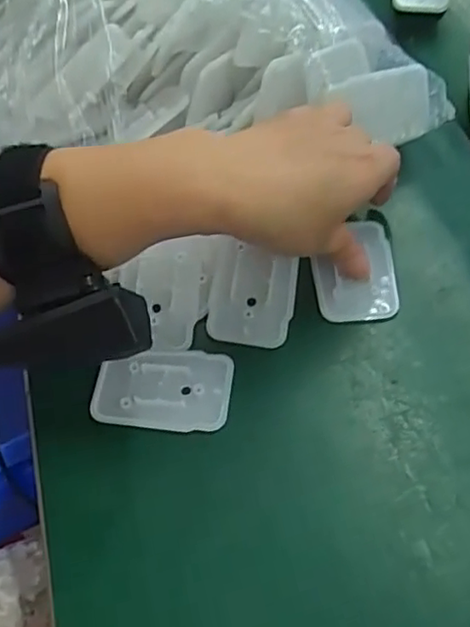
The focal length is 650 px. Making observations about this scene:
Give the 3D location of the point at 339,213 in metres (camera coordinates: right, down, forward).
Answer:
(0.048, -0.046, 0.299)

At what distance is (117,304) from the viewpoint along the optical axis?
279 millimetres

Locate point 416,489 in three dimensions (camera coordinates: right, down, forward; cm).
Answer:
(8.3, 8.0, 28.8)

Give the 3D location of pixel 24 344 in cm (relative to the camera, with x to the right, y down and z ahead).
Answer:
(-9.4, 1.4, 29.2)

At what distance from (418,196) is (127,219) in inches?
7.62

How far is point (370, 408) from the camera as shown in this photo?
314mm

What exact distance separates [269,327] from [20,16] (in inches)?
9.92

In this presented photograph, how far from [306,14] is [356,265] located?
0.141m

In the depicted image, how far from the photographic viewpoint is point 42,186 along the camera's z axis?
0.872 ft

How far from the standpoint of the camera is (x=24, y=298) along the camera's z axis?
28.8 cm

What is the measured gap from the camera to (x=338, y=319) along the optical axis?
0.342 meters

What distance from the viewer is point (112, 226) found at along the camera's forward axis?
0.279 m

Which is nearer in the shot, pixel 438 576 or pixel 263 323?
pixel 438 576

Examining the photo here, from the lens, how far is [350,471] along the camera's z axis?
0.298 m

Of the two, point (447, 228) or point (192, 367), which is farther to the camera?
point (447, 228)

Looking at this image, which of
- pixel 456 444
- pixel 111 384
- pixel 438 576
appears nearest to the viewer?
pixel 438 576

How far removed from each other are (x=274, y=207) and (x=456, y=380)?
0.418 ft

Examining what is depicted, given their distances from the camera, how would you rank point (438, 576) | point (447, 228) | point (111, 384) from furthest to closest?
point (447, 228) → point (111, 384) → point (438, 576)

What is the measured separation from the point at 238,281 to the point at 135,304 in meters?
0.074

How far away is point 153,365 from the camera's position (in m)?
0.337

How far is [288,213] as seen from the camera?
11.10 inches

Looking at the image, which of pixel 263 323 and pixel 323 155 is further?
pixel 263 323

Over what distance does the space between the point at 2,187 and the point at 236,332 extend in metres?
0.133
